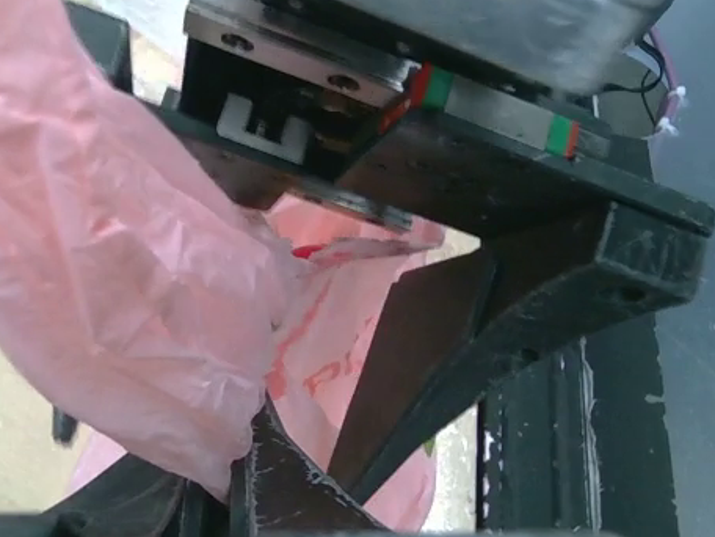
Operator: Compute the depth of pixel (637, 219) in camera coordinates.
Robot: It's about 12.3 cm away.
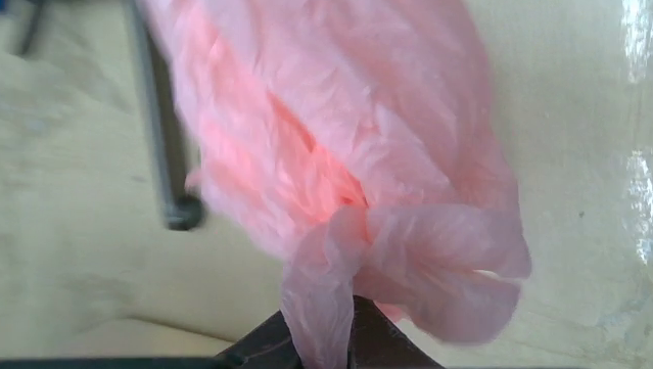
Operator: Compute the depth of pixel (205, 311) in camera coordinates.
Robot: It's about 36.7 cm away.
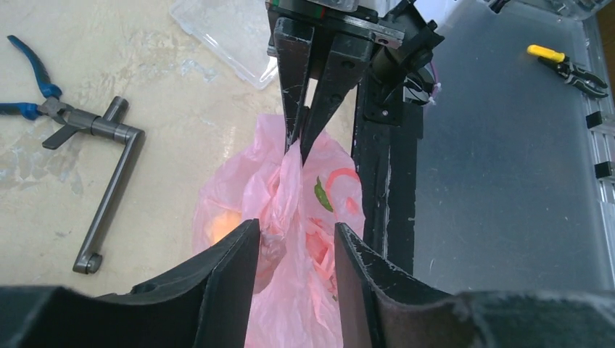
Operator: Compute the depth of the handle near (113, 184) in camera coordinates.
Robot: It's about 39.4 cm away.
